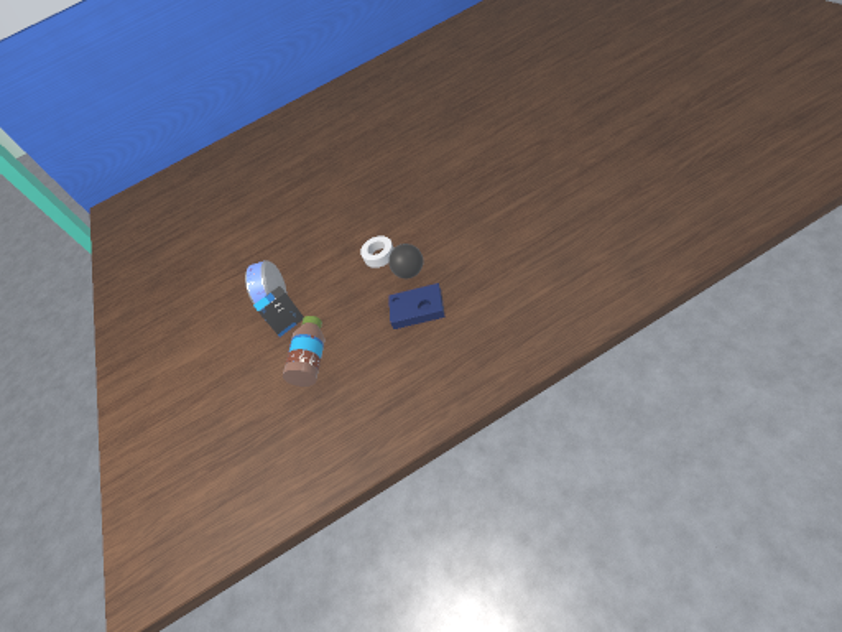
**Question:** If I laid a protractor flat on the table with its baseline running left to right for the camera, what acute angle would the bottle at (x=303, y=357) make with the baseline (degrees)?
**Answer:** 87

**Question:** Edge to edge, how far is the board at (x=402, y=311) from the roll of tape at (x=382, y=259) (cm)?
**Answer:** 8.7

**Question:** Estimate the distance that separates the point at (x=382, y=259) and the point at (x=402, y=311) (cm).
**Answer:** 13.1

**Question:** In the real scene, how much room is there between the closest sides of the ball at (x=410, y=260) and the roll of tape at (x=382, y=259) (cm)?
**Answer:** 2.5

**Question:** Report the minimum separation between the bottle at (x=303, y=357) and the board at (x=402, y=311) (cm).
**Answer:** 10.7

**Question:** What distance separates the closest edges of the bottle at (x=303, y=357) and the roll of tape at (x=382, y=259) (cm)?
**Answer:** 13.8

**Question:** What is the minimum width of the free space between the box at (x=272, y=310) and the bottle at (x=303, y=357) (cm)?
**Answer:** 3.2

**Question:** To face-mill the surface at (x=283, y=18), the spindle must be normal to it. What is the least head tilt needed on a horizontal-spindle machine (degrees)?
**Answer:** 0

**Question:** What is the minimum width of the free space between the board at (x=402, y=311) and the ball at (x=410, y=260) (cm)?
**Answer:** 2.7

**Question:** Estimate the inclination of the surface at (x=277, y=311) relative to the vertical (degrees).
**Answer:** 1

